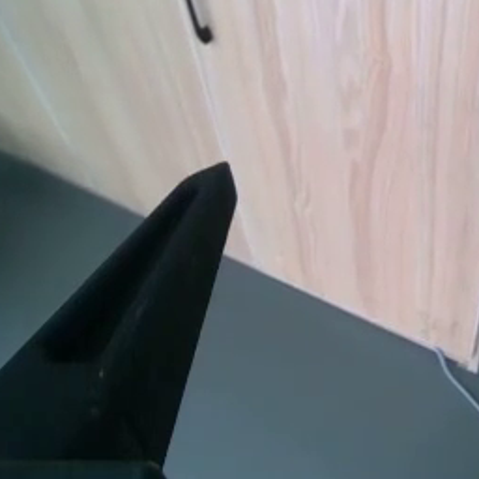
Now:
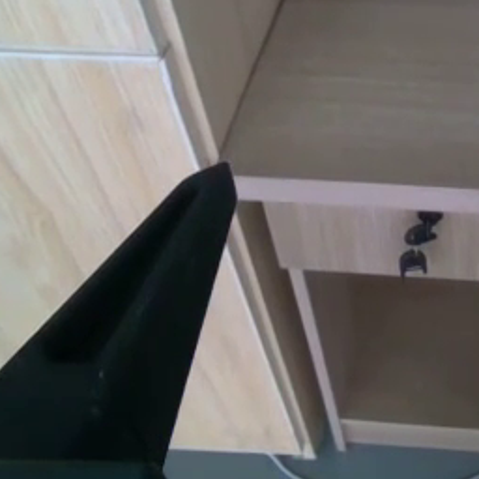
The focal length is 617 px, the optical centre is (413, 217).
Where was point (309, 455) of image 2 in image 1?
[473, 367]
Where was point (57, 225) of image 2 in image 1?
[389, 77]
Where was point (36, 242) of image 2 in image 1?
[366, 88]
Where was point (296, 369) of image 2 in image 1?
out of view
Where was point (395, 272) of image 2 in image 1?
out of view
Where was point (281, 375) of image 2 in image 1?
out of view
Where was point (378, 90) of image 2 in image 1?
out of view
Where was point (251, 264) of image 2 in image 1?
out of view
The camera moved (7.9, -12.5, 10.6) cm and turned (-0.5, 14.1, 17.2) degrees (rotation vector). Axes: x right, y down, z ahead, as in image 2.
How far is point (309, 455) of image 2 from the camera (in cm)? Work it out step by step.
Match in image 1: (473, 367)
Lens distortion: small
Without the rotation = (473, 367) rotated by (0.5, -14.1, -17.2) degrees = (364, 359)
Disparity in y = 359 - 455 = -96 px
Pixels from centre = 359 - 217 = 142 px
Depth = (focal length * move down - pixels from centre * move ahead) / disparity = (617 * (-12.5) - 142 * 10.6) / (-96) = (-7712.5 - 1505.2) / (-96) = -9217.7 / (-96) = 96.0 cm
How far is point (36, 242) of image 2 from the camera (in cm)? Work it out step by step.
Match in image 1: (366, 88)
Lens distortion: small
Without the rotation = (366, 88) rotated by (0.5, -14.1, -17.2) degrees = (169, 119)
Disparity in x = 169 - 36 = 133 px
Pixels from centre = 169 - 413 = -244 px
Depth = (focal length * move right - pixels from centre * move ahead) / disparity = (617 * 7.9 - (-244) * 10.6) / 133 = (4874.3 - (-2586.4)) / 133 = 7460.7 / 133 = 56.1 cm
